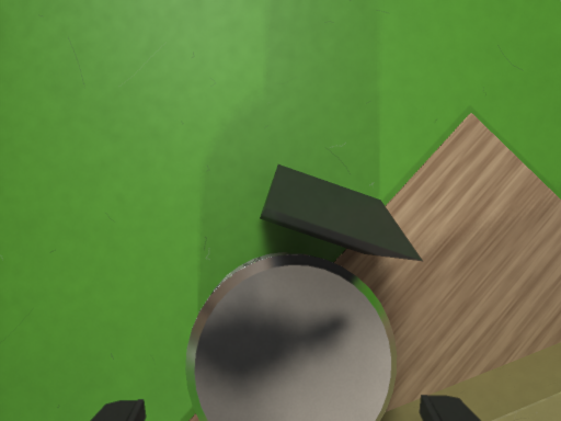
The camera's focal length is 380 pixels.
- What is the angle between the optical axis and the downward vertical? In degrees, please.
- Roughly 7°.
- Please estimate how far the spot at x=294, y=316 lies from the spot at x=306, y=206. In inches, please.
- Roughly 1.7 inches.
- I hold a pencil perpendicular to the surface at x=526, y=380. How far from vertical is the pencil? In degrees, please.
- Roughly 90°.
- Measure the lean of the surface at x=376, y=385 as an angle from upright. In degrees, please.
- Roughly 90°.
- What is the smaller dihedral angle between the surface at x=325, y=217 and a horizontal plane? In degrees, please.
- Roughly 66°.
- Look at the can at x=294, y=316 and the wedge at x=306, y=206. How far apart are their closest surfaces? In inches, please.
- Roughly 0.4 inches.
